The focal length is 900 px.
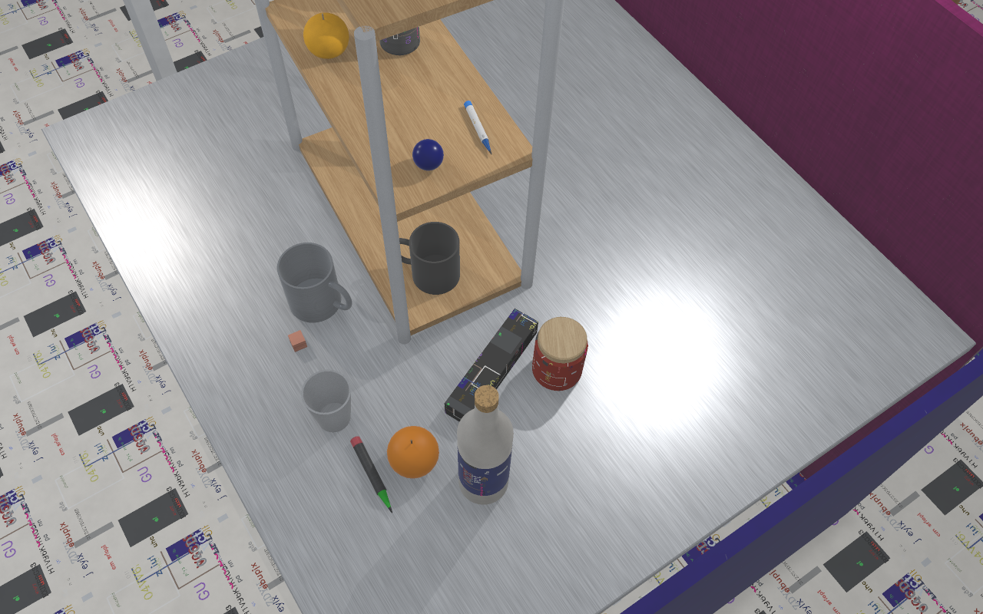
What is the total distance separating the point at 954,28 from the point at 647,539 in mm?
847

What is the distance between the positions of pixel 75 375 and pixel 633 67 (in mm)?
1578

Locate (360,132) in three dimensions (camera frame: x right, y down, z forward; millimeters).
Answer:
(-186, -248, 1272)

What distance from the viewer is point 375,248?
5.104 ft

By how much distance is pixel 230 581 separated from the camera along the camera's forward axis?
6.685 feet

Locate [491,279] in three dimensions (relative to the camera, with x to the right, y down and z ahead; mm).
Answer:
(-1, -46, 1527)

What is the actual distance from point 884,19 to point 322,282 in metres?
0.95

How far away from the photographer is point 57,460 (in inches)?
85.69

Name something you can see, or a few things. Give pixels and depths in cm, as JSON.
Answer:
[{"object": "marker", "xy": [370, 470], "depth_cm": 134.9}, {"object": "cup", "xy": [328, 398], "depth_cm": 140.5}]

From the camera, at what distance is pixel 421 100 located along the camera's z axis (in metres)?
1.30

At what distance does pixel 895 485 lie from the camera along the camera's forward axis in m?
2.19

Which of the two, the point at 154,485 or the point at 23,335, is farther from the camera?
the point at 23,335

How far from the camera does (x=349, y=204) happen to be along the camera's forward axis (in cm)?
160.3

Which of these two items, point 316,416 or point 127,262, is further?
point 127,262

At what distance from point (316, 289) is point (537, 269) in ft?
1.27

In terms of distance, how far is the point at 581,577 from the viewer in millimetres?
1290

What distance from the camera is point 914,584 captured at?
2066 mm

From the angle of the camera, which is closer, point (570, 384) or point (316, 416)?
point (316, 416)
